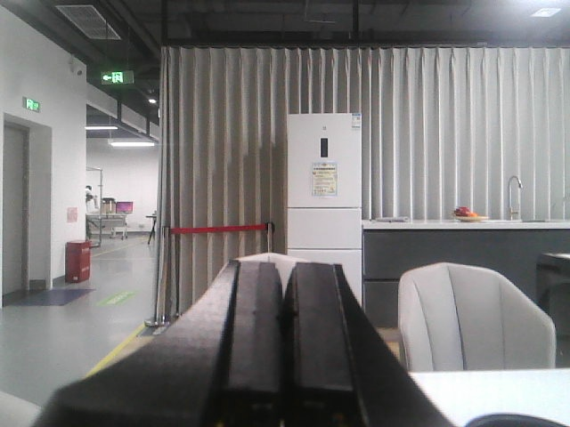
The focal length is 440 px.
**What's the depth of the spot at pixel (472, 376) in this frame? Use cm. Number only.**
95

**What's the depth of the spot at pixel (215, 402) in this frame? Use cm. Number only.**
7

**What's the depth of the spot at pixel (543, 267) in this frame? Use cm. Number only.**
236

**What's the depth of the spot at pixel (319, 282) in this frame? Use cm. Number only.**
10

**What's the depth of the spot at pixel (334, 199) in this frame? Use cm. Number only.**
347

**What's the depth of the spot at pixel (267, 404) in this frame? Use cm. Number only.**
7

